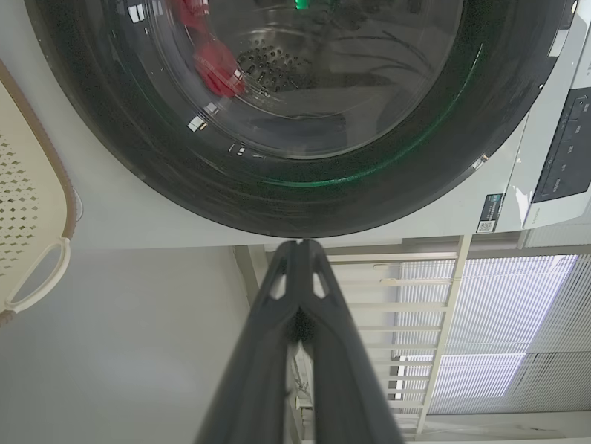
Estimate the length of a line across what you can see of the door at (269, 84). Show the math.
Actual size ~ 50.2 cm
Opposite edges: (59, 84), (545, 84)
Apparent size = 545 - 59 = 486 px
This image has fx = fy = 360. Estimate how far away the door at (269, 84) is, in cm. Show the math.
Distance from the camera = focal length * actual size / apparent size = 360 * 50.2 / 486 = 37.2 cm
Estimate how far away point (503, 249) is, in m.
1.684
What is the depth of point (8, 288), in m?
0.446
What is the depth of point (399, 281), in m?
1.781
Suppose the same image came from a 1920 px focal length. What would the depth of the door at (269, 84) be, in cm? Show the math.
Distance from the camera = focal length * actual size / apparent size = 1920 * 50.2 / 486 = 198.3 cm
